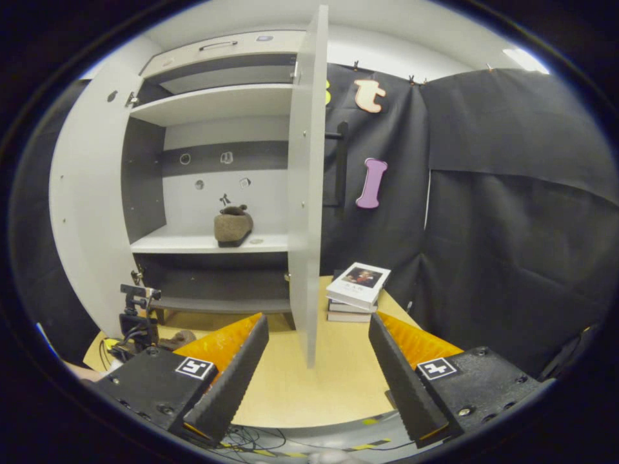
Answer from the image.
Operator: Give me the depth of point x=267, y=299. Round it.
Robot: approx. 0.56m
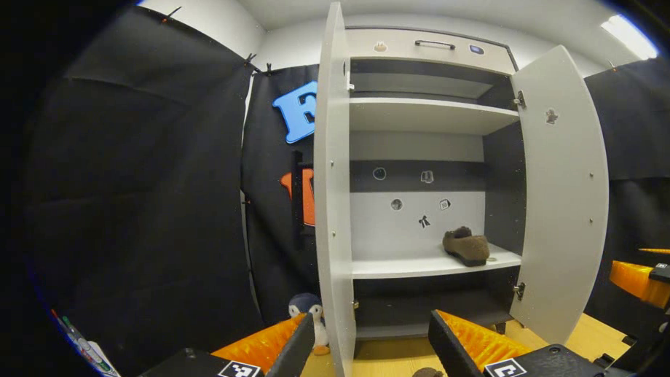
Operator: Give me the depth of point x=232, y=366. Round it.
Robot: approx. 0.06m
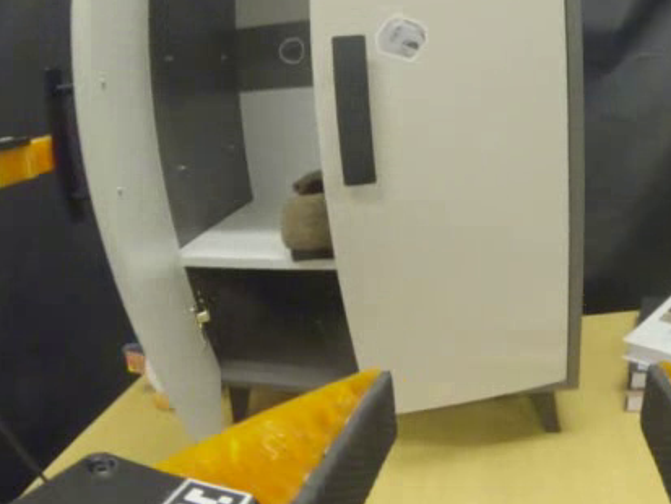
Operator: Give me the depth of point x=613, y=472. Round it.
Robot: approx. 0.55m
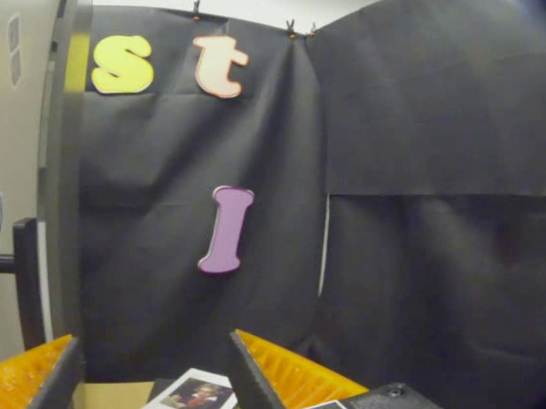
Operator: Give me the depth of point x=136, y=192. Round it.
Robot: approx. 0.81m
